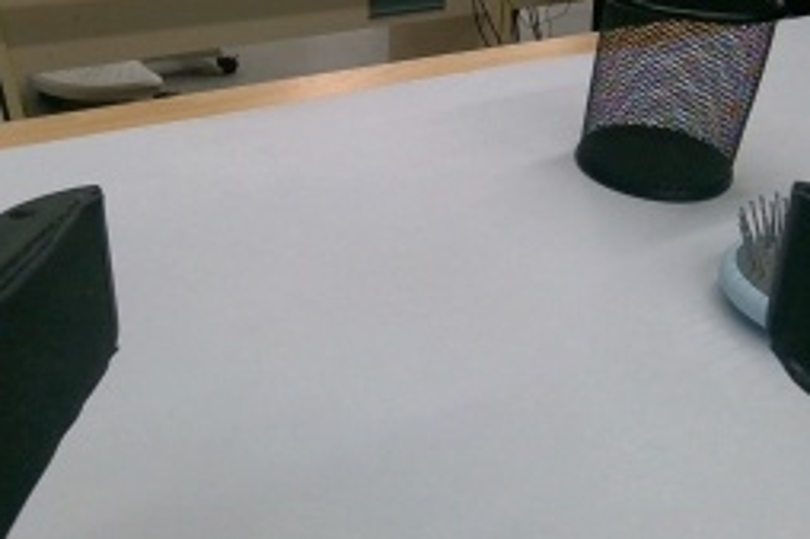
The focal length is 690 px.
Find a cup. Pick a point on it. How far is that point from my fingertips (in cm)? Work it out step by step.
Where the fingertips would meet: at (423, 214), depth ≈ 11.4 cm
Cup: at (690, 23), depth ≈ 31.0 cm
Ahead = object depth − fingertip depth = 31.0 − 11.4 = 19.6 cm
Right of the fingertips ≈ 13.7 cm
Down from the fingertips ≈ -7.3 cm
Straight-line distance = √(ahead² + right² + down²) = √(19.6² + 13.7² + (-7.3)²) = 25.0 cm
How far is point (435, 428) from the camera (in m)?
0.223
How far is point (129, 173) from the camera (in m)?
0.377
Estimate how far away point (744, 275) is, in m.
0.277
